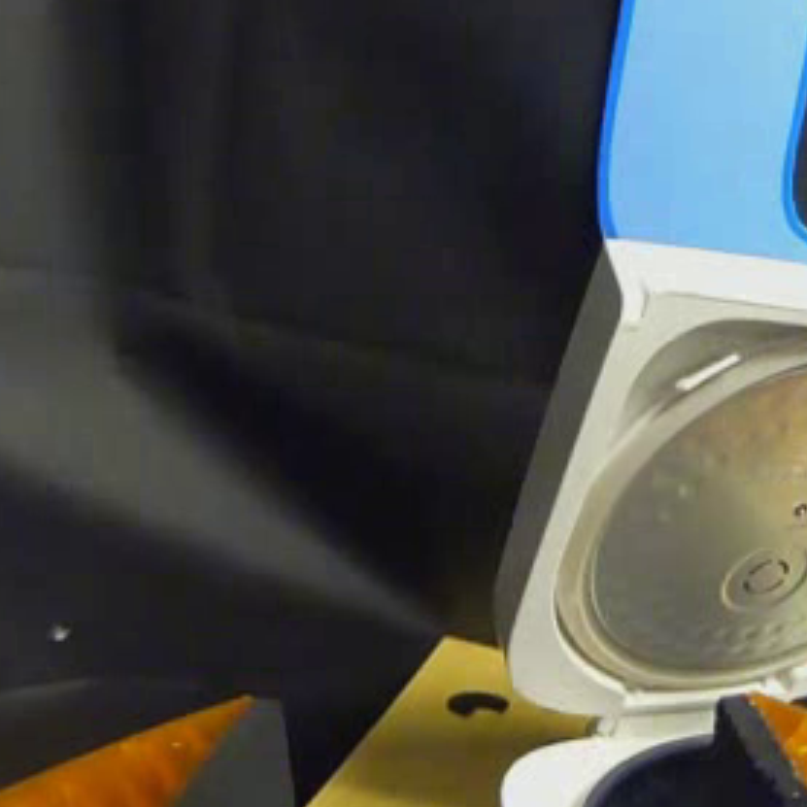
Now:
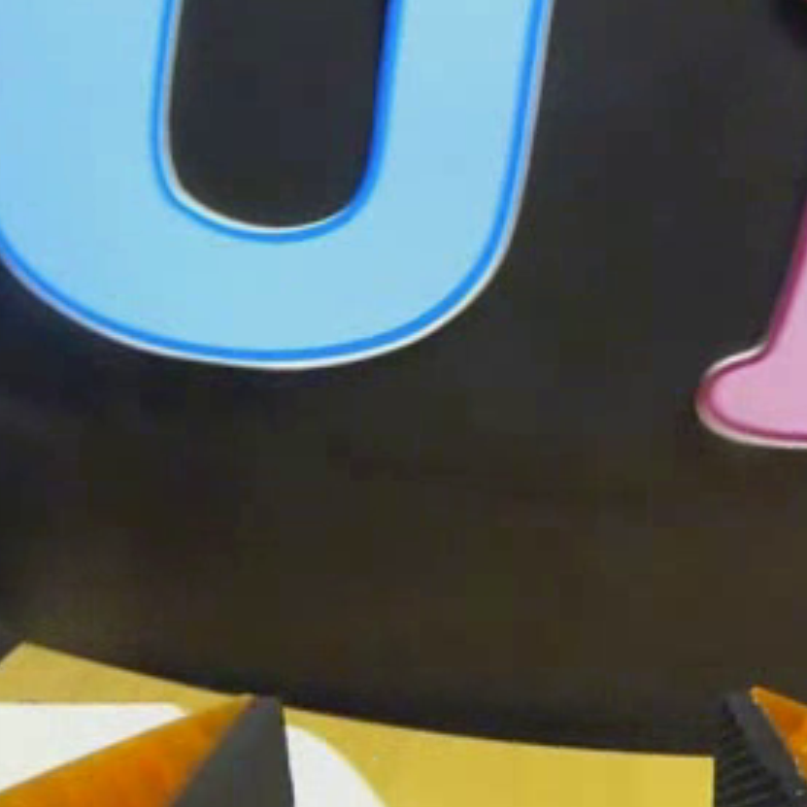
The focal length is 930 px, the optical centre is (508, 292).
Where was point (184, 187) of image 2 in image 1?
[805, 220]
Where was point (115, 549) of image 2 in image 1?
hidden
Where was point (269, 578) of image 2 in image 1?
hidden
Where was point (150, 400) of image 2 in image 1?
hidden
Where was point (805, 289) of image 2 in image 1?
out of view
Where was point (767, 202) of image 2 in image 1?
out of view
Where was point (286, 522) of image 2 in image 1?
out of view
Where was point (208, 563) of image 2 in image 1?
hidden
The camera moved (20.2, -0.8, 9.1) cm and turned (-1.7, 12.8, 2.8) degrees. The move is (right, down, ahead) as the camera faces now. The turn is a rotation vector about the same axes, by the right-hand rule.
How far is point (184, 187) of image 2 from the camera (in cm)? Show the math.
In image 1: (805, 220)
Lens distortion: too large to triangulate
Depth ≈ 42.1 cm
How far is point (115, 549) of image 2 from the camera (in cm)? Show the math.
In image 1: hidden, so can't triangulate
Depth ≈ 52.6 cm
